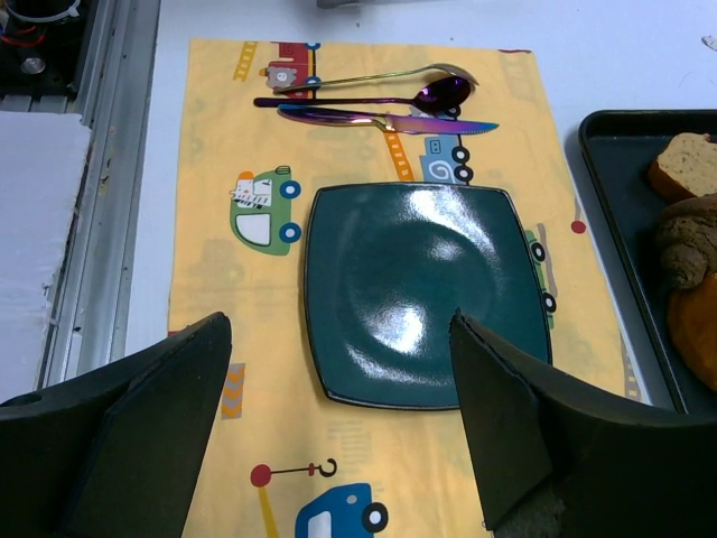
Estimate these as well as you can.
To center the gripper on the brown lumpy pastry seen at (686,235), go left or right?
Right.
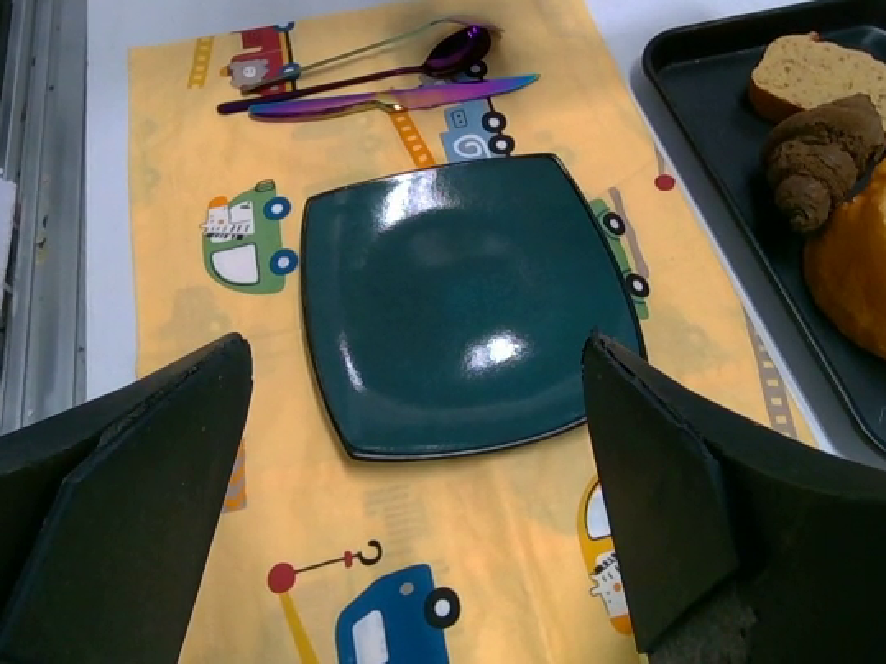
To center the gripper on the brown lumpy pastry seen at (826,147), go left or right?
Right.
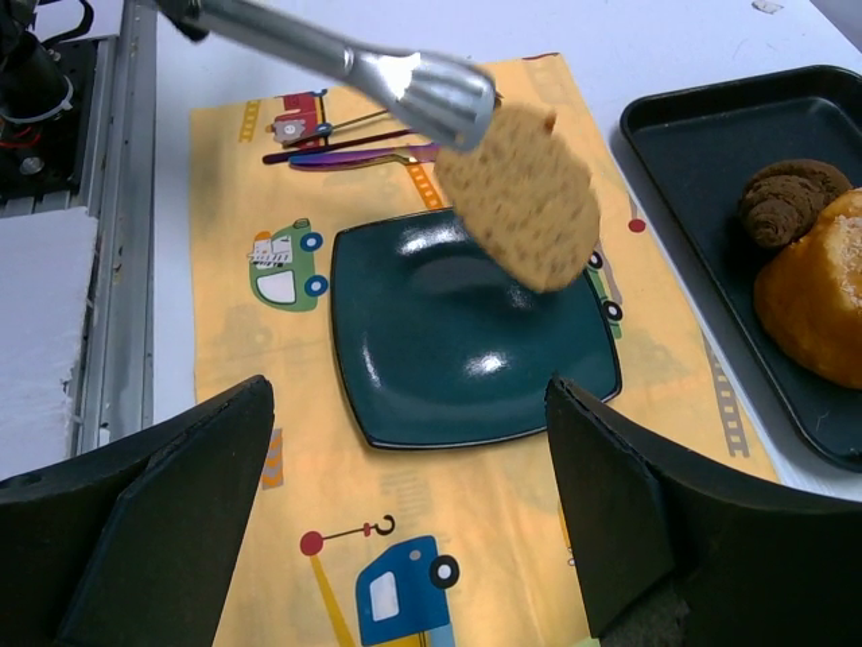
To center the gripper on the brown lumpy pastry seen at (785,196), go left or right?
Right.
